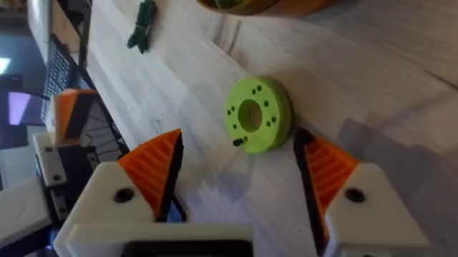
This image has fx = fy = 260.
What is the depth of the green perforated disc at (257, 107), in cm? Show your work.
Real span ≈ 8.2 cm
Edges: (257, 77), (257, 153)
Apparent span = 153 - 77 = 76 px
Distance from the camera = focal length * real span / apparent span = 260 * 8.2 / 76 = 28.1 cm
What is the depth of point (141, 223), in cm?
12.7
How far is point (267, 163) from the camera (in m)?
0.308
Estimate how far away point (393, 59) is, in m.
0.202
